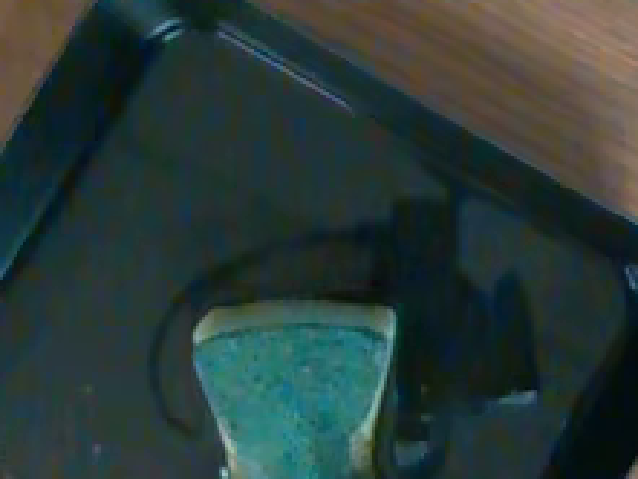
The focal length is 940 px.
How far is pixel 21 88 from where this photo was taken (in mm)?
309

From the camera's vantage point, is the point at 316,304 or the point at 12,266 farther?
the point at 12,266

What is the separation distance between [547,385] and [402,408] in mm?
45

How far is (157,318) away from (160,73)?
0.076 m

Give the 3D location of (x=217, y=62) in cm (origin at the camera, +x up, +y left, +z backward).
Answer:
(5.6, 3.1, -29.8)

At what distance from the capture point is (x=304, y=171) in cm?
29.5

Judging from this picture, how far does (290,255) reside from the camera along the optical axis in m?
0.296

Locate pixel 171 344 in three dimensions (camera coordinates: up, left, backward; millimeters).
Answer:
(-31, 43, -300)

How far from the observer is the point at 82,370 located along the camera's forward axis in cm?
30.3

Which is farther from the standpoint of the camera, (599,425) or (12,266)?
(12,266)

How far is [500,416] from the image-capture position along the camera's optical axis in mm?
288

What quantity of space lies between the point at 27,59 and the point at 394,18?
0.116 meters

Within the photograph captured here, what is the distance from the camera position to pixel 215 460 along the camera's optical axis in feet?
0.980

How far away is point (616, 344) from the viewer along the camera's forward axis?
28.3 cm

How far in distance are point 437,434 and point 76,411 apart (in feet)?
0.358

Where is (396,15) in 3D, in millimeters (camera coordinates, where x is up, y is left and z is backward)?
(72, -25, -296)

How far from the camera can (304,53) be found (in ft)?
0.901

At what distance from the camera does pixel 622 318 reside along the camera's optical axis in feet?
0.930

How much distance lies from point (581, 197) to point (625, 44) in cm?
7.0

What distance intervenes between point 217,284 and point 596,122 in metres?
0.128
